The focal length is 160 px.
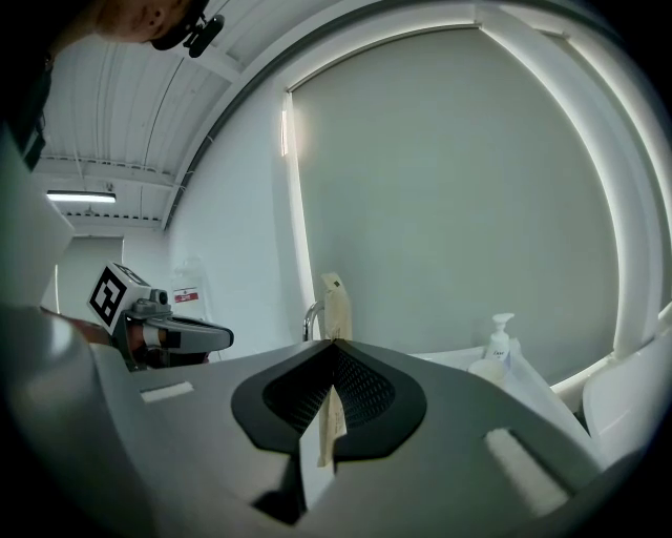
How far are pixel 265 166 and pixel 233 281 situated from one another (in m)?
0.646

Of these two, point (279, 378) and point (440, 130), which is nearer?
point (279, 378)

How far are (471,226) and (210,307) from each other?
1645 millimetres

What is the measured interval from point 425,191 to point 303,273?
616 millimetres

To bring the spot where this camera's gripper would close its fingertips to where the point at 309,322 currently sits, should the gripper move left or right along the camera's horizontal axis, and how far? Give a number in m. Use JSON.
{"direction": "left", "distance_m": 0.058}

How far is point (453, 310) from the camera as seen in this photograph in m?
0.470

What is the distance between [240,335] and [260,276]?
1.450ft

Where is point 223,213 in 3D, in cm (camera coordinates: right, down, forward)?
(-76.4, -32.6, 89.0)

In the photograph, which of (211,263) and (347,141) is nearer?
(347,141)

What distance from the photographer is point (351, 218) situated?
64.3 centimetres

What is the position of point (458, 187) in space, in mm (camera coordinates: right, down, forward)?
(425, -268, 452)

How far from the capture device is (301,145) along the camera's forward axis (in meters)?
0.773

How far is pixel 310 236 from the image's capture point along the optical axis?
2.432 feet

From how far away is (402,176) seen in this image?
0.542 meters

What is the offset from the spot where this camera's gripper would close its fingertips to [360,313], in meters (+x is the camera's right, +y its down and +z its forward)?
(0.098, 0.154, 0.520)

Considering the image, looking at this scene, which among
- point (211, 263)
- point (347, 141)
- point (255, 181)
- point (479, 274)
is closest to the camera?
point (479, 274)

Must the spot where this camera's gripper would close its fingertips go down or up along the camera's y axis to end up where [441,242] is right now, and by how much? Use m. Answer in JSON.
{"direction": "up", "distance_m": 0.125}

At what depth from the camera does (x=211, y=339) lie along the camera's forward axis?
14.5 cm

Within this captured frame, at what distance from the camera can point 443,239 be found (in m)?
0.486

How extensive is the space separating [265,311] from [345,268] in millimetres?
418

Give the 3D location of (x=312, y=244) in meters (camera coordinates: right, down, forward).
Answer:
(-0.123, -0.089, 0.736)

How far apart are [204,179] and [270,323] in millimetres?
1561

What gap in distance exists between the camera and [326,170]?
0.700 m

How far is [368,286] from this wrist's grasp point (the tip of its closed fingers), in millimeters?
523

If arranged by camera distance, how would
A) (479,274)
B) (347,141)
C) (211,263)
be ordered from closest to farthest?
(479,274) < (347,141) < (211,263)

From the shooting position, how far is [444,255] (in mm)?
486

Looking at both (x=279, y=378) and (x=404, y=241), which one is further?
(x=404, y=241)
